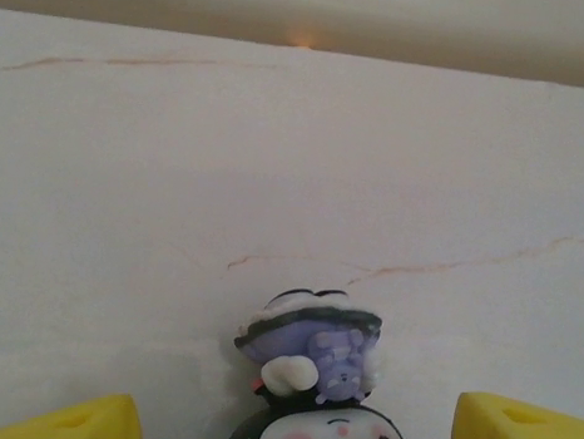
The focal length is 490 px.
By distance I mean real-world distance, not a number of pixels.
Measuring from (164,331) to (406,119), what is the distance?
9.5 cm

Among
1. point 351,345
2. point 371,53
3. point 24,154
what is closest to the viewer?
point 351,345

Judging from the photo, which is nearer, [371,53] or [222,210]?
[222,210]

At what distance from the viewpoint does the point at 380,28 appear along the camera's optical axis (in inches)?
6.29

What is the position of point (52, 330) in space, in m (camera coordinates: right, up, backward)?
(-0.052, -0.024, -0.106)

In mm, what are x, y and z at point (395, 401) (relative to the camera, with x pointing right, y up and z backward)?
(26, -46, -123)

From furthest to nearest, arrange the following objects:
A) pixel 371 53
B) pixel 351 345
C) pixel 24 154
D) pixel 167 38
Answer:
pixel 371 53 > pixel 167 38 > pixel 24 154 > pixel 351 345

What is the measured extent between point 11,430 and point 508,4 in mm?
172

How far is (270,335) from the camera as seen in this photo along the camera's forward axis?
0.322ft

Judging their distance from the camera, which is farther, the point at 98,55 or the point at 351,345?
the point at 98,55

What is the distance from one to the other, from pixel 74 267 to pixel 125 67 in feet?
0.182

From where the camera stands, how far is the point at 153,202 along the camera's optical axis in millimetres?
122

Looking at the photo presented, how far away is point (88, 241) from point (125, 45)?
0.055 meters

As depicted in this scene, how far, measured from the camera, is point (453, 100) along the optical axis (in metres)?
0.162

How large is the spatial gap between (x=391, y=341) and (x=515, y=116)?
92mm

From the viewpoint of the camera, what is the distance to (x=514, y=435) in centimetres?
7.2

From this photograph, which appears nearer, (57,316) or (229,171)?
(57,316)

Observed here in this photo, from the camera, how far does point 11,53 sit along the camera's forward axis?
123 mm

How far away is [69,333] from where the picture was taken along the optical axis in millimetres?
107

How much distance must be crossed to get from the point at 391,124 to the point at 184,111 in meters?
0.062

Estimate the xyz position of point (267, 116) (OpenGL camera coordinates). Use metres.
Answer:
(-0.007, 0.029, -0.139)

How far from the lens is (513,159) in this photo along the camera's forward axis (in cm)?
16.1

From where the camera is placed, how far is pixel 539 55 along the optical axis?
0.586 ft
